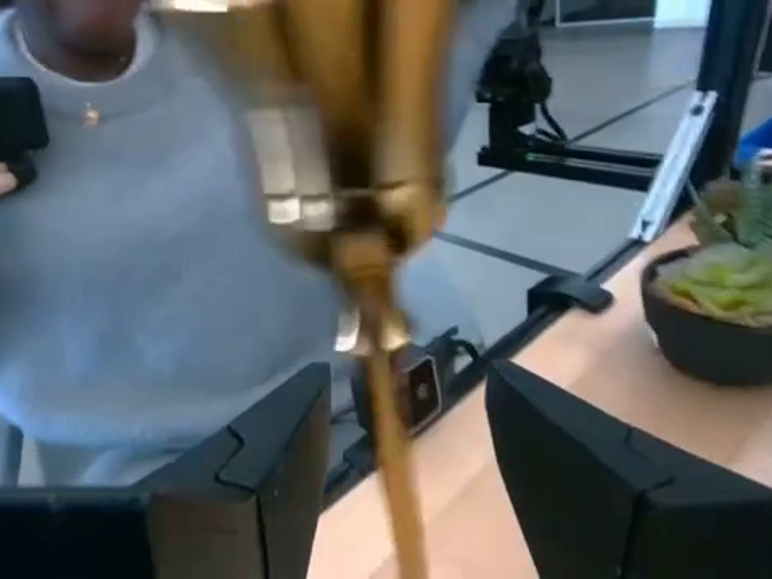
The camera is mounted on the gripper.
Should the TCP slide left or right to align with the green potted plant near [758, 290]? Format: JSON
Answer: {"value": "right"}
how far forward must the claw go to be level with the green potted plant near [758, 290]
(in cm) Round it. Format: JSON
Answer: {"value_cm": 17}
